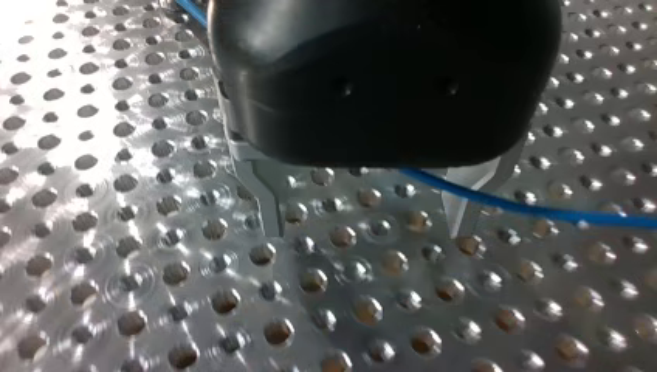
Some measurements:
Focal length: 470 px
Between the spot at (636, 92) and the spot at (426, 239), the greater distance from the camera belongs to the spot at (636, 92).
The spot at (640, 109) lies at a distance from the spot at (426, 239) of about 123 millimeters.
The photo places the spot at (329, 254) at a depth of 162 millimeters.
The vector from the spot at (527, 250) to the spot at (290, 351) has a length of 89 millimeters.
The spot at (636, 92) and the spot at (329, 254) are 163 millimeters apart.
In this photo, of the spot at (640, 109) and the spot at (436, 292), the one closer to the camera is the spot at (436, 292).
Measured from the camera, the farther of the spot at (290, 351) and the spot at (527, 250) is the spot at (527, 250).
